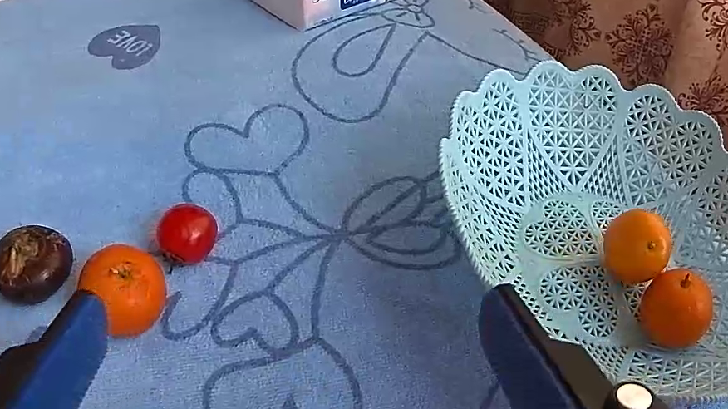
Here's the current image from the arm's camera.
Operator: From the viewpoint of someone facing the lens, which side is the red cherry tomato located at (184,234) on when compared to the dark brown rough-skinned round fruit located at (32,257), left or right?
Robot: Left.
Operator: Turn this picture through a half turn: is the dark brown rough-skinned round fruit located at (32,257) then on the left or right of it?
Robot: Right.
